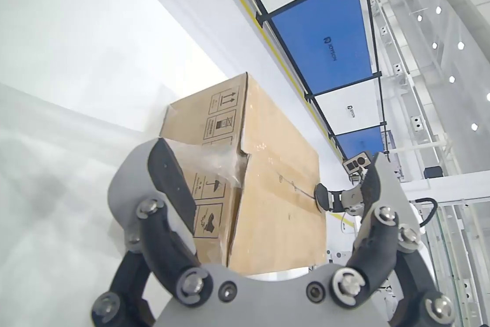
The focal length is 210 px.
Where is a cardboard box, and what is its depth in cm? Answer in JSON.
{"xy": [268, 225], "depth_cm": 25.2}
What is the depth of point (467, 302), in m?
5.452
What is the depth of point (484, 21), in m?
4.156
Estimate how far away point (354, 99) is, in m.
3.541
